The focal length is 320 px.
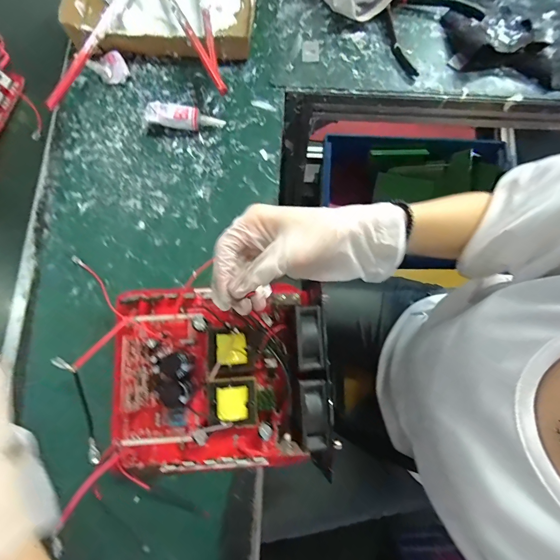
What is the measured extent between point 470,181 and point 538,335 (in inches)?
33.53

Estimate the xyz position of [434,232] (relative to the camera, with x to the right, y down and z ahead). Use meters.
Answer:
(0.152, -0.047, 0.312)

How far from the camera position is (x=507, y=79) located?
39.5 centimetres

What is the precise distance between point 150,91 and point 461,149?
82.6 cm

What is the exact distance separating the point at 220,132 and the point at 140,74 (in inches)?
5.05

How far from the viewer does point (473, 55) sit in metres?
0.390

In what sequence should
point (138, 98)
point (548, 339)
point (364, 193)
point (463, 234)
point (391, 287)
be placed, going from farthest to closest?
point (364, 193) > point (391, 287) > point (138, 98) > point (463, 234) > point (548, 339)

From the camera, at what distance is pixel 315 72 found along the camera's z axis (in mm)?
403

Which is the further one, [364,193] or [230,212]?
[364,193]

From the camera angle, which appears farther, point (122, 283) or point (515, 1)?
point (515, 1)

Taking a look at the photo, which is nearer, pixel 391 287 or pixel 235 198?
pixel 235 198

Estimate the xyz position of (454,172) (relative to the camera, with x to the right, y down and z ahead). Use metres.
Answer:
(0.494, -0.304, 0.893)

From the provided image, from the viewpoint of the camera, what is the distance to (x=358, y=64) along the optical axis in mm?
404

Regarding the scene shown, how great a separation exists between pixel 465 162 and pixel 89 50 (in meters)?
0.900

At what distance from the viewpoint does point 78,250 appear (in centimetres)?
35.7

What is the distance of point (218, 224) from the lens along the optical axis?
36.9cm

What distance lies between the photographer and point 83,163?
375mm

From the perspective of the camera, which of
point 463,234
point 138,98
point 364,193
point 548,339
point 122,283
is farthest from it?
point 364,193

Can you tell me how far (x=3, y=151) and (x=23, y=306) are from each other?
20.8cm

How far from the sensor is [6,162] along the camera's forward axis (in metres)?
0.402

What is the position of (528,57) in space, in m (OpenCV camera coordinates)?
(0.299, -0.269, 0.381)

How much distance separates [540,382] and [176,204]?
0.365 m

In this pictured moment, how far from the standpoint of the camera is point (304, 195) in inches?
43.12
